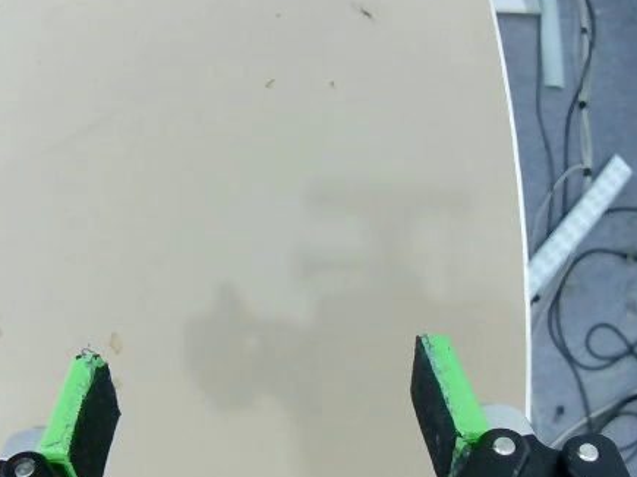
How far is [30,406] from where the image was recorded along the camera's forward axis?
27.4cm

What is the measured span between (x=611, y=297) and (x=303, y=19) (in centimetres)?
102.3

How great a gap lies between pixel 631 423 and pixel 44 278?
4.027 ft

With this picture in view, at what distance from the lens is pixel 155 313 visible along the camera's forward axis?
0.28m

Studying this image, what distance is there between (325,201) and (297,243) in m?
0.03

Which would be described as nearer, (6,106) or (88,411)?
(88,411)

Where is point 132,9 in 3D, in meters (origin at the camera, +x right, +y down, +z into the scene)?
(-0.108, -0.136, 0.279)

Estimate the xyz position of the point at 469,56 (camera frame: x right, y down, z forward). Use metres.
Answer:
(0.086, -0.102, 0.279)

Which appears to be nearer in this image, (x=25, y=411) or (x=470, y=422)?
(x=470, y=422)

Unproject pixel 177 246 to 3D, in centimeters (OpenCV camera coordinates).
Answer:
(-7.5, 0.4, 27.6)

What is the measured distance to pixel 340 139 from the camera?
278mm

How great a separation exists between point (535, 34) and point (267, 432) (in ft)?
3.53

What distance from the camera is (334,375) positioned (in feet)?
0.90

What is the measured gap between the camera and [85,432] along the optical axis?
0.332 ft

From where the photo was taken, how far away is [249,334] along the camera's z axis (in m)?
0.28

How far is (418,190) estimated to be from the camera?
27.7 centimetres

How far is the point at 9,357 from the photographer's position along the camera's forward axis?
275 millimetres

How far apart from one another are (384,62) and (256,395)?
0.636 feet

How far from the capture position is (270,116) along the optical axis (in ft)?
0.91

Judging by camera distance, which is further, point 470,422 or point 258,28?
point 258,28

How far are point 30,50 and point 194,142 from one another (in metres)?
0.13
